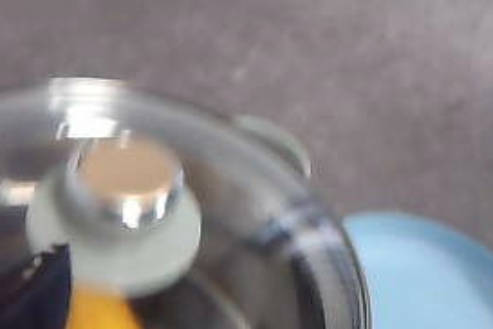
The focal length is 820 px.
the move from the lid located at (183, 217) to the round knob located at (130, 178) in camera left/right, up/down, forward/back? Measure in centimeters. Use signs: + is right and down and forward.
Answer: (-1.8, -1.9, -1.9)
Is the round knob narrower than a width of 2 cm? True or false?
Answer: false
